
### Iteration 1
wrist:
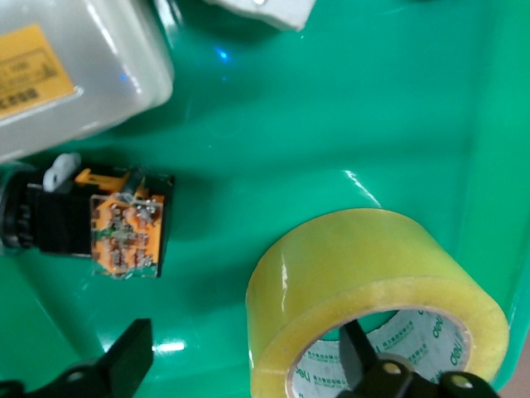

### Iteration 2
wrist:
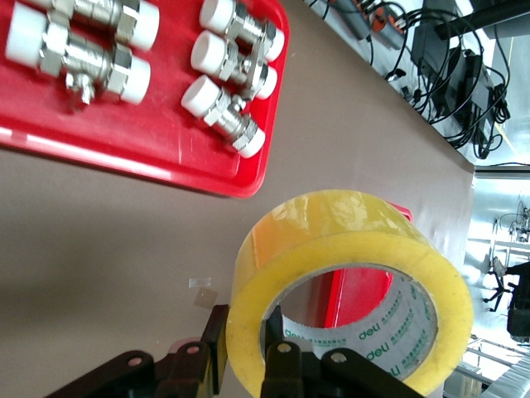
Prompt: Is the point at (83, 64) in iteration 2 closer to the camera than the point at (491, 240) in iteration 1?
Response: No.

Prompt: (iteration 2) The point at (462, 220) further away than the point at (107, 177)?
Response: Yes.

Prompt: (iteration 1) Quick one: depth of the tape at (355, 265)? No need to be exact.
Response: Approximately 5 inches.

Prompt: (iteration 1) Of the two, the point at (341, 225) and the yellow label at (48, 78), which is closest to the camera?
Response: The yellow label at (48, 78).

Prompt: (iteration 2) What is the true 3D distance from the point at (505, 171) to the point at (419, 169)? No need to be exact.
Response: Approximately 25 inches.

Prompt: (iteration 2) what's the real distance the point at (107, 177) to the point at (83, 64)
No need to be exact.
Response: Approximately 4 inches.

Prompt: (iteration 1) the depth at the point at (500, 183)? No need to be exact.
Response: Approximately 6 inches.

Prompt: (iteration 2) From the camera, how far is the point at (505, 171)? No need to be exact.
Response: Approximately 48 inches.

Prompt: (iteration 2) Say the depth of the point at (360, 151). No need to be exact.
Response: Approximately 25 inches.

